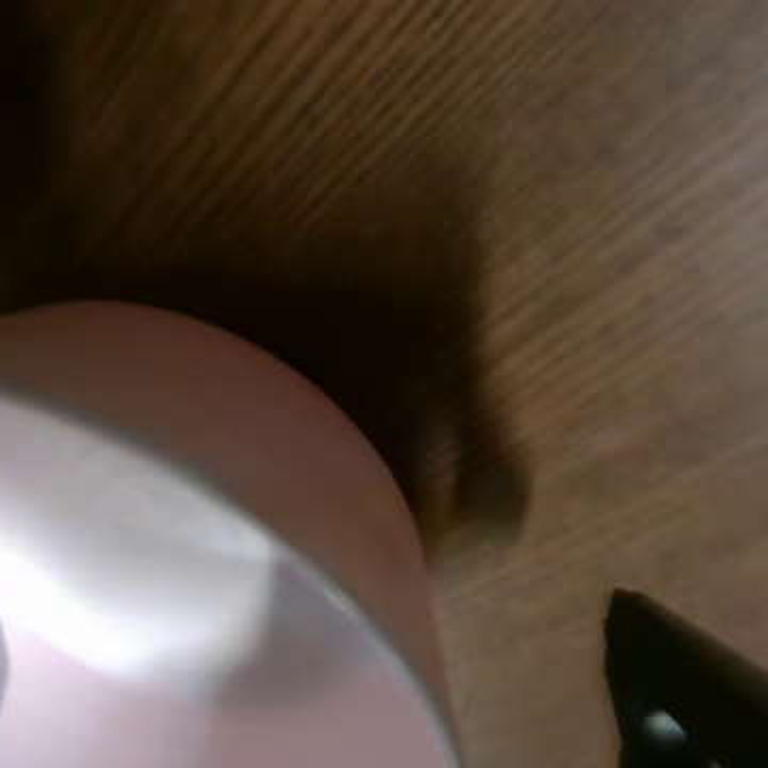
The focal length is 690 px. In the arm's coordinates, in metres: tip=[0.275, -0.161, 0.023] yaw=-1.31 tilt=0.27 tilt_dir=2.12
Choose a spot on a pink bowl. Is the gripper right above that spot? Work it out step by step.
Pink bowl: pixel (80, 461)
Where the gripper would land: (331, 495)
Error right in the picture ≈ -0.045 m
Error up in the picture ≈ 0.003 m
Picture right, in the arm's axes = (cos(yaw), sin(yaw)) = (cos(-1.31), sin(-1.31)) = (0.258, -0.966)
Picture up, in the arm's axes = (-sin(yaw), cos(yaw)) = (0.966, 0.258)
Move = error right · picture right + error up · picture up = -0.045 · (0.258, -0.966) + 0.003 · (0.966, 0.258) = (-0.009, 0.044) m
Goal = tip + move = (0.275, -0.161) + (-0.009, 0.044) = (0.266, -0.117) m
Length of the move = √((-0.009)² + 0.044²) = 0.045 m
Lined up (within 0.02 m)? 0.045 ≥ 0.02, so no
